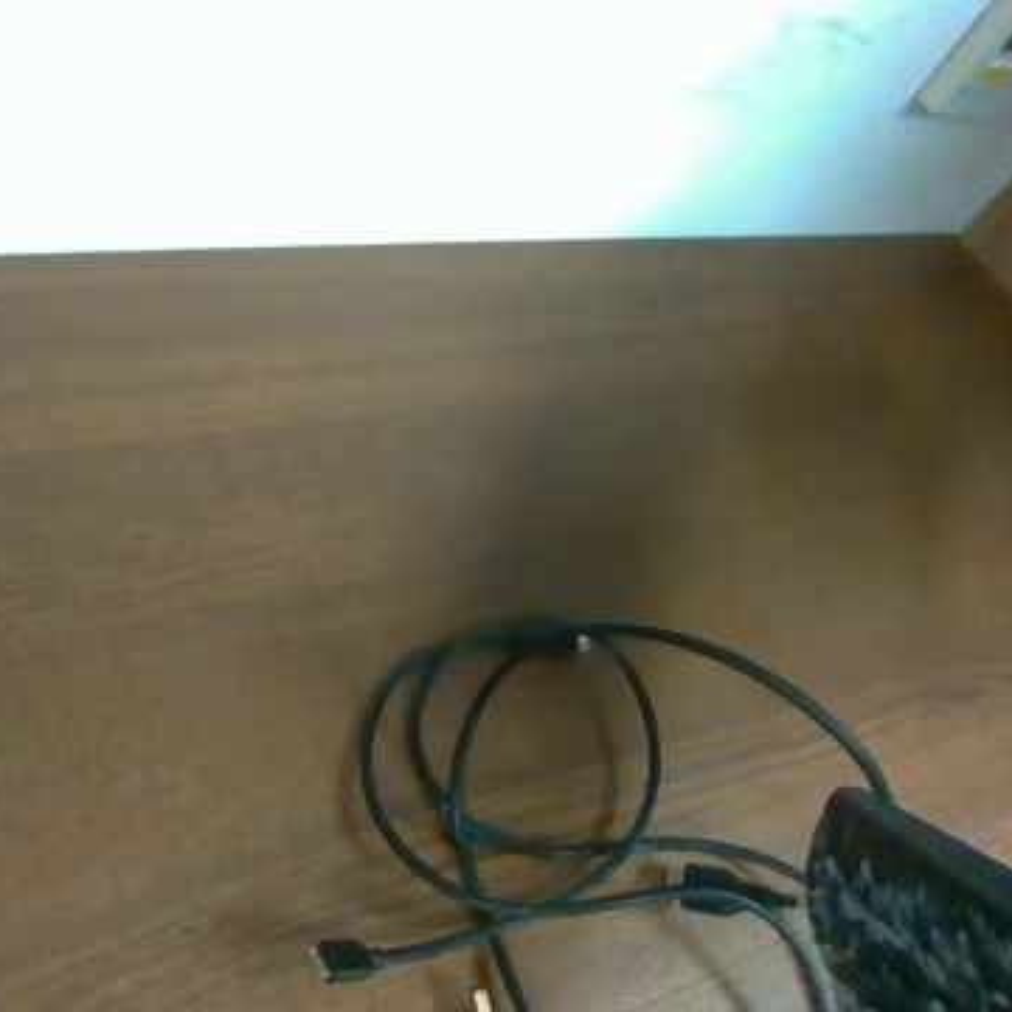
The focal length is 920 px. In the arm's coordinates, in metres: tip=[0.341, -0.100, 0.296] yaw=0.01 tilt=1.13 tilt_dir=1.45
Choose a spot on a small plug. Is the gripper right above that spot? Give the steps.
Small plug: pixel (341, 957)
Spot straight below the gripper: below the image
Offset right in the image ≈ 0.064 m
Offset up in the image ≈ 0.049 m
Image right, in the arm's axes = (cos(yaw), sin(yaw)) = (cos(0.01), sin(0.01)) = (1.000, 0.010)
Image up, in the arm's axes = (-sin(yaw), cos(yaw)) = (-0.010, 1.000)
Move = offset right × image right + offset up × image up = 0.064 × (1.000, 0.010) + 0.049 × (-0.010, 1.000) = (0.064, 0.050) m
Target = tip + move = (0.341, -0.100) + (0.064, 0.050) = (0.405, -0.050) m
Distance to move = √(0.064² + 0.050²) = 0.081 m
Lined up (within 0.02 m)? 0.081 ≥ 0.02, so no
